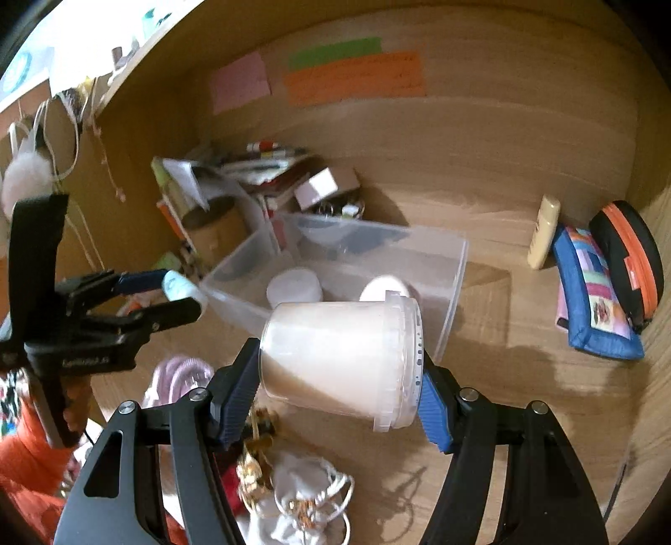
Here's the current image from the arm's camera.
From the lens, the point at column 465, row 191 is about 316 millimeters away.
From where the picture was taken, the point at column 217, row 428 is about 62 millimeters away.
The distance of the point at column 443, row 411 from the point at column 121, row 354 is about 151 millimeters.
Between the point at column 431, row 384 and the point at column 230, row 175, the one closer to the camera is the point at column 431, row 384.
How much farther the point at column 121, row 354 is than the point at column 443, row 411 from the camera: 34 millimeters.
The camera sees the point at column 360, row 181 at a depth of 387 millimeters.
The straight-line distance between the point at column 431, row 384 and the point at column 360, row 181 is 360 millimeters.
